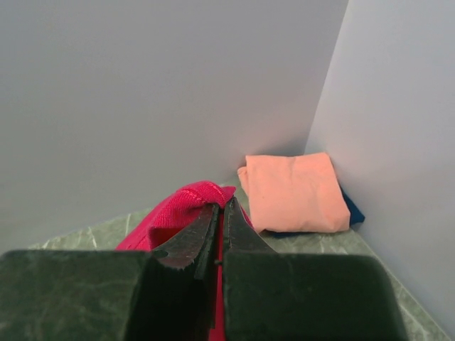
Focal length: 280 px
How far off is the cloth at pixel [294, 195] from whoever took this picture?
The camera is 66.5 centimeters from the cloth at pixel [294, 195].
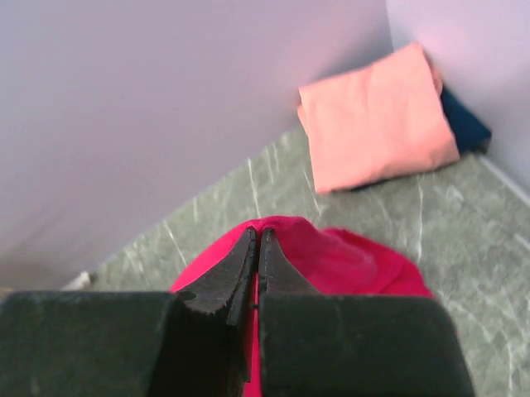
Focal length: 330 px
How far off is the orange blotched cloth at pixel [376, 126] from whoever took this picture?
The camera is 54.5 centimeters from the orange blotched cloth at pixel [376, 126].
